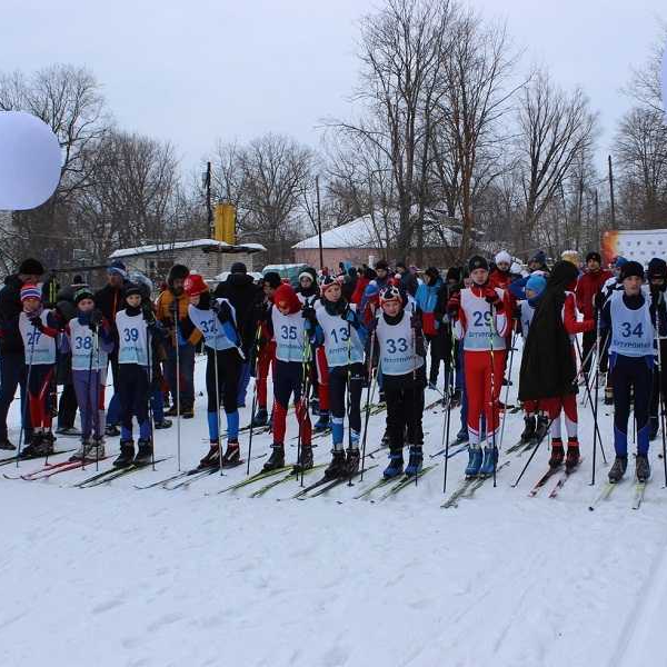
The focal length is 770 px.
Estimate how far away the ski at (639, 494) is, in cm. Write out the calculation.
Edges: (641, 482), (636, 510)
Real size ≈ 22.8 cm
Size in pixels = √((641 - 636)² + (510 - 482)²) = 28 px
Distance = focal length · real size / size in pixels = 770 · 22.8 / 28 = 627.0 cm
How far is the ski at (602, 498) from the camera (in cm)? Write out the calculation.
Edges: (613, 483), (591, 511)
Real size ≈ 29.6 cm
Size in pixels = √((613 - 591)² + (511 - 483)²) = 36 px
Distance = focal length · real size / size in pixels = 770 · 29.6 / 36 = 633.1 cm
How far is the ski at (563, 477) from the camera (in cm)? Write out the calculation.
Edges: (576, 454), (555, 497)
Real size ≈ 41.4 cm
Size in pixels = √((576 - 555)² + (497 - 454)²) = 48 px
Distance = focal length · real size / size in pixels = 770 · 41.4 / 48 = 664.1 cm
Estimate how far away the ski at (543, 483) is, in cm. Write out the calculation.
Edges: (529, 497), (561, 466)
Real size ≈ 39.0 cm
Size in pixels = √((561 - 529)² + (497 - 466)²) = 45 px
Distance = focal length · real size / size in pixels = 770 · 39.0 / 45 = 667.3 cm
